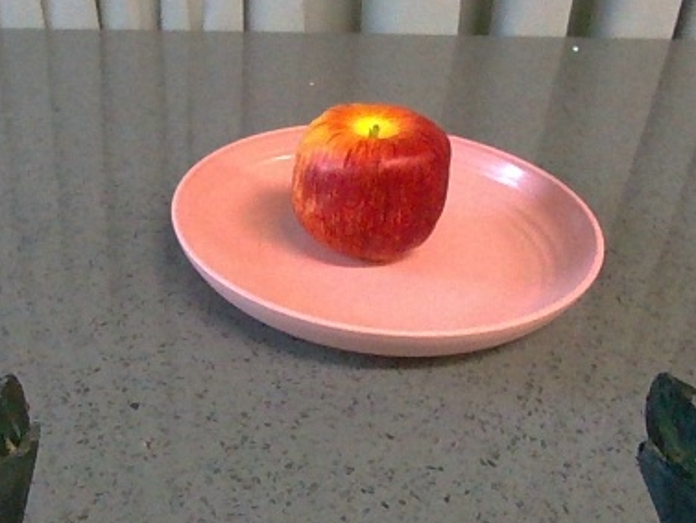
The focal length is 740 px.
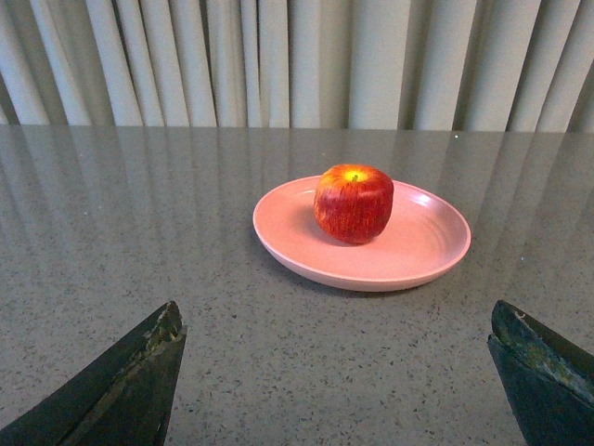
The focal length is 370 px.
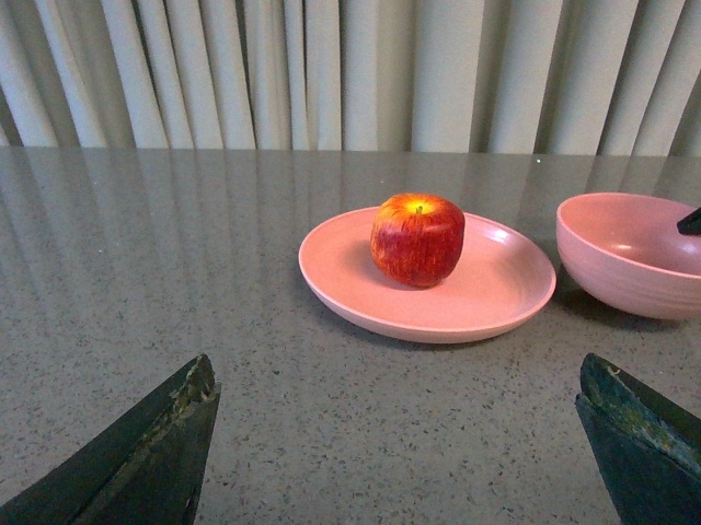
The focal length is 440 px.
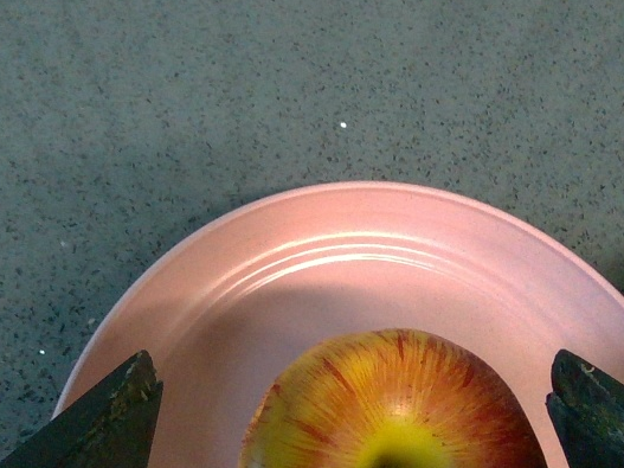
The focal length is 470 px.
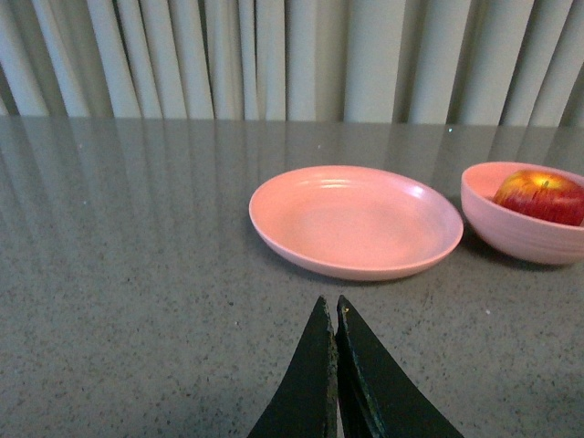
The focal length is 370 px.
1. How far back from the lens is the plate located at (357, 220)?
370 millimeters.
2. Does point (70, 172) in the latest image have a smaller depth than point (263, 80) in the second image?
Yep.
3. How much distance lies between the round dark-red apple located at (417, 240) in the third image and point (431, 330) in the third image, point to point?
71 millimeters.
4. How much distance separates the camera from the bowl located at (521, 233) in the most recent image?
283 millimeters.
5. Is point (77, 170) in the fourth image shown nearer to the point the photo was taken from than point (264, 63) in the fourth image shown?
Yep.
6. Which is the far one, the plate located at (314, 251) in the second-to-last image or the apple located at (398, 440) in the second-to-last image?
The plate.
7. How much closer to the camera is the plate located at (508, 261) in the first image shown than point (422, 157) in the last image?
206 millimeters.
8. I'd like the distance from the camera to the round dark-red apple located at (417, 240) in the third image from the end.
306 millimeters.
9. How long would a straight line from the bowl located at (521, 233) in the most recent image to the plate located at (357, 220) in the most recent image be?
143 millimeters.
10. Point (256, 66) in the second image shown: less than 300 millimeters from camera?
Nope.
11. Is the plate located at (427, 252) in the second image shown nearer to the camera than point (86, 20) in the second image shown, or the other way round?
The plate located at (427, 252) in the second image shown.
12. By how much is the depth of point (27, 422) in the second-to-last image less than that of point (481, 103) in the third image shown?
554 millimeters.
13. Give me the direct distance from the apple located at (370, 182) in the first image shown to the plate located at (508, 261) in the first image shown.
88 millimeters.
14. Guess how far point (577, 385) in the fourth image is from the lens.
89 millimeters.
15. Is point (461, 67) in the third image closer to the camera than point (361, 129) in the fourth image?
Nope.
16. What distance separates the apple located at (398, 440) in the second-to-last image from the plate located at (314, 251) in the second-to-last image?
92 millimeters.
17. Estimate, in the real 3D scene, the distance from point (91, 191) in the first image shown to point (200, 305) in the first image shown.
131 millimeters.
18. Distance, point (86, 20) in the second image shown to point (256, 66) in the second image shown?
298 millimeters.
